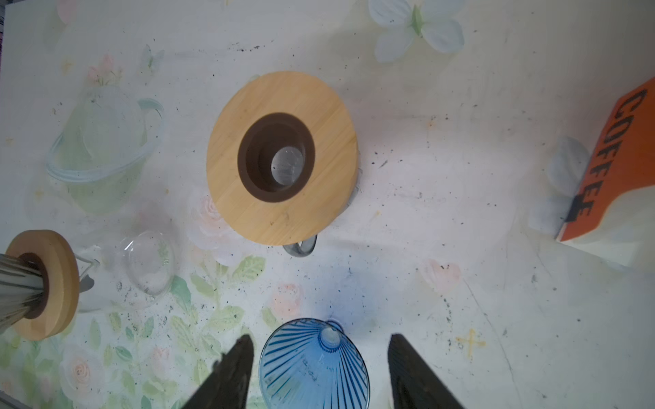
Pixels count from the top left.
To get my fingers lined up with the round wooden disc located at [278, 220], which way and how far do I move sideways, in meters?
That's 0.029 meters to the left.

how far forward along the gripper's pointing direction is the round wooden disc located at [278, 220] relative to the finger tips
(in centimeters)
8.6 centimeters along the approach axis.

